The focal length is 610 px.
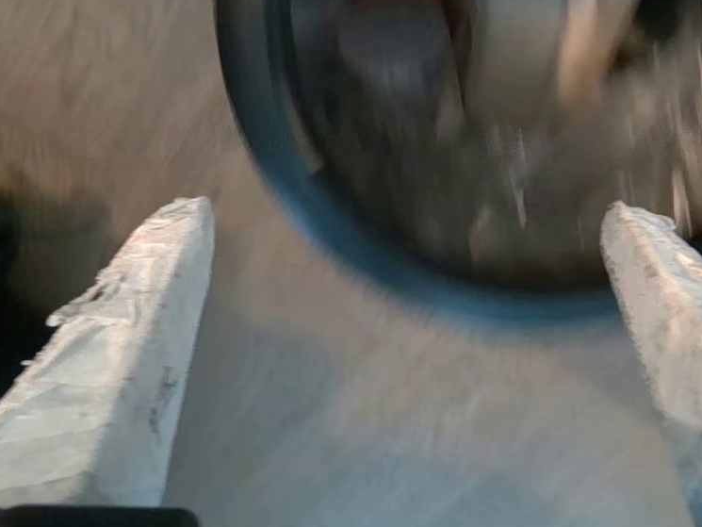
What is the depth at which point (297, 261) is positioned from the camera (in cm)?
59.1

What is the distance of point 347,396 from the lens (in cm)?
66.0

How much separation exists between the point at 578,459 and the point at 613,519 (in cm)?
11.2

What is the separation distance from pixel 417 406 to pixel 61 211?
0.409 metres

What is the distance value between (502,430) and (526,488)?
94 mm

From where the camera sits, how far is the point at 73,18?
0.496 m

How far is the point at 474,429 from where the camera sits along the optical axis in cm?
67.4

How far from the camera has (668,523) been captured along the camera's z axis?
739 millimetres

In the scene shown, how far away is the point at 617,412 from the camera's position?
2.186ft

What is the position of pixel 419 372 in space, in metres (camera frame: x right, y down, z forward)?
(0.073, 0.115, 0.644)

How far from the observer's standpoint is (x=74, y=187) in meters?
0.559

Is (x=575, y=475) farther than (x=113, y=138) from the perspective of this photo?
Yes

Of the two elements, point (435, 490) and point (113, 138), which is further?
point (435, 490)

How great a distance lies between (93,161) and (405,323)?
1.088ft

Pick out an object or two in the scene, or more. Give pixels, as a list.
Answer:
- trash bag [509, 104]

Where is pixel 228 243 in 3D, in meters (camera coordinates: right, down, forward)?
(-0.116, -0.019, 0.581)

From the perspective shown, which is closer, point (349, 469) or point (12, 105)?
point (12, 105)

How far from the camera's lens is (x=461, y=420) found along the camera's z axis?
2.196 feet
